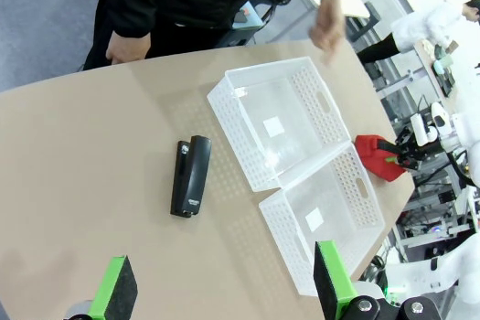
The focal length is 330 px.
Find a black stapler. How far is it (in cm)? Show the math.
Pixel: (193, 155)
Opposite edges: (186, 217), (195, 135)
Size in pixels = √((195 − 186)² + (217 − 135)²) = 82 px
Real size ≈ 11.8 cm
Depth = focal length × real size / size in pixels = 330 × 11.8 / 82 = 47.5 cm
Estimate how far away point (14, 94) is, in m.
0.40
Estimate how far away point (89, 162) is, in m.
0.44
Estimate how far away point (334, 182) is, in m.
0.71
